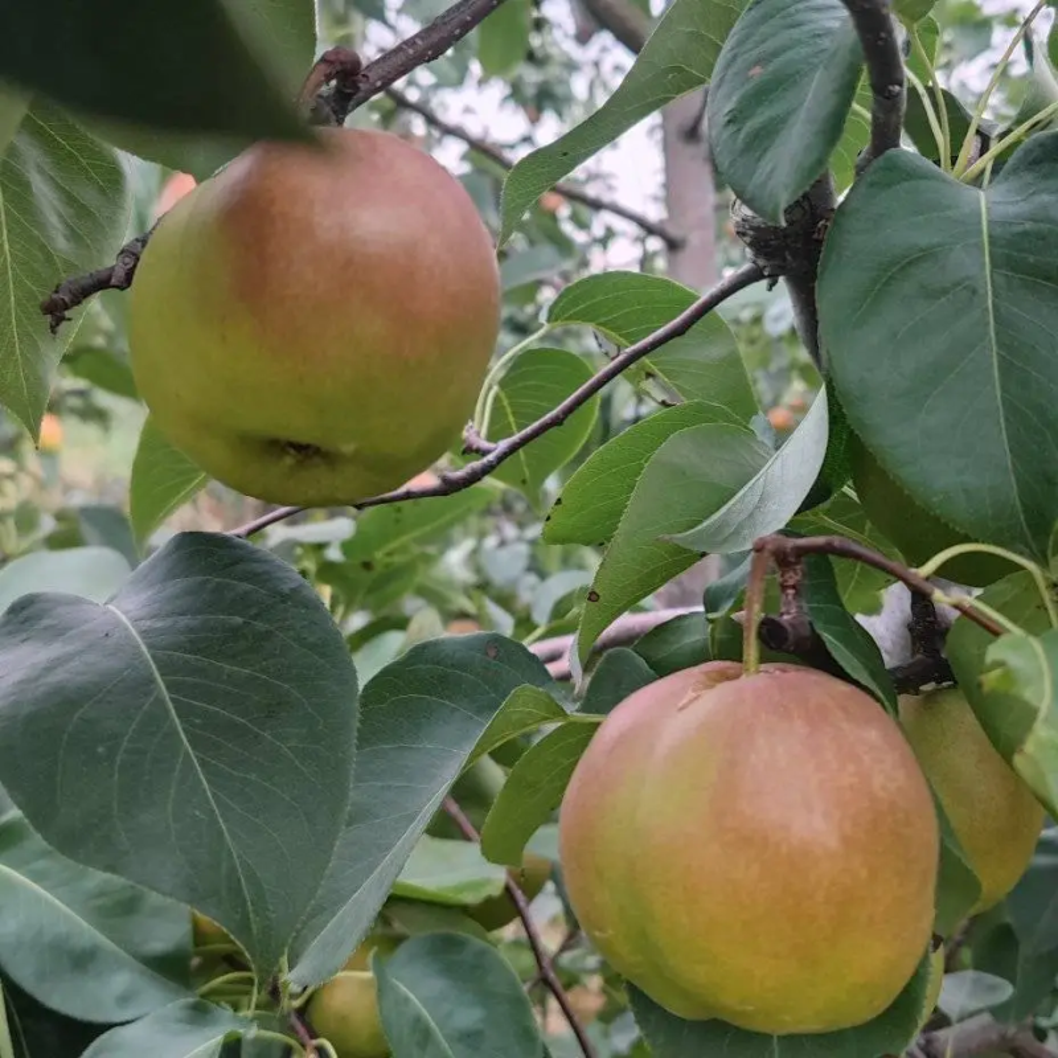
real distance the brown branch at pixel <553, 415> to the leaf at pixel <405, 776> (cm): 9.3
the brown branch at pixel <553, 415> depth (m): 0.408
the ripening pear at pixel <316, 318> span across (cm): 6.7
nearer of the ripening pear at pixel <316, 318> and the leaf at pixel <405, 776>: ripening pear
